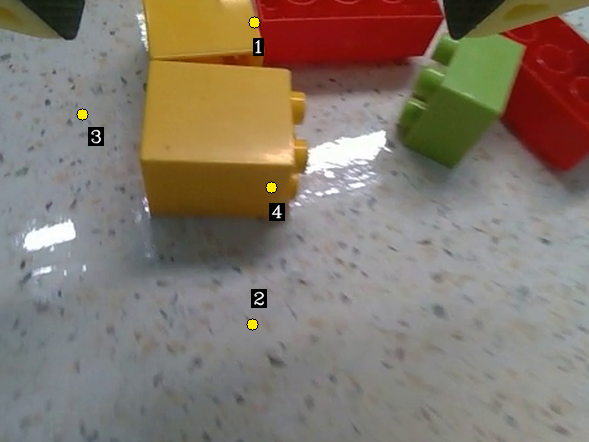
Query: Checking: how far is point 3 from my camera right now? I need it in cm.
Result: 15.9 cm.
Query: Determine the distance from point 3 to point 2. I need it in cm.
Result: Around 8.6 cm.
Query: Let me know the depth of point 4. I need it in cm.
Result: Its depth is about 13.7 cm.
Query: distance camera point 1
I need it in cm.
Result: 14.5 cm or so.
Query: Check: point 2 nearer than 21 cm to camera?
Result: yep
